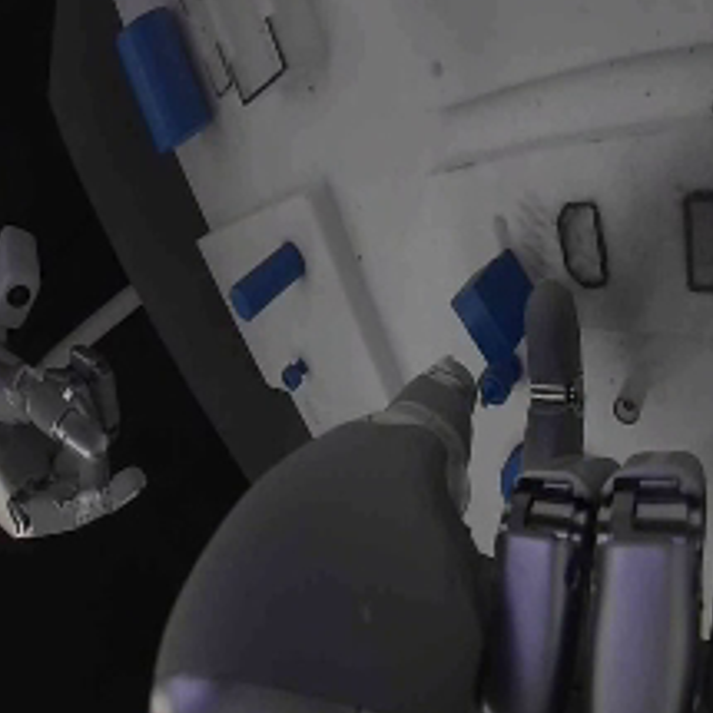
Checking: how far is point x=664, y=273 from my camera right now? Answer in a sentence.
=> The z-distance from the camera to point x=664, y=273 is 10.9 cm.
Distance of point x=455, y=4 relative to point x=698, y=24? Answer in a sentence.
=> As the crow flies, point x=698, y=24 to point x=455, y=4 is 6.7 cm.
Along the camera's optical axis, how much farther is point x=353, y=154 than point x=628, y=81? Answer in a sentence.
=> In this image, point x=353, y=154 is behind point x=628, y=81 by roughly 9.3 cm.
Depth estimate for point x=688, y=220, please. Answer in a sentence.
=> The depth of point x=688, y=220 is 9.7 cm.
Which one is closer up, point x=645, y=87 or point x=698, y=24? Answer in a sentence.
=> Comparing point x=645, y=87 and point x=698, y=24, the smaller distance from the camera belongs to point x=698, y=24.
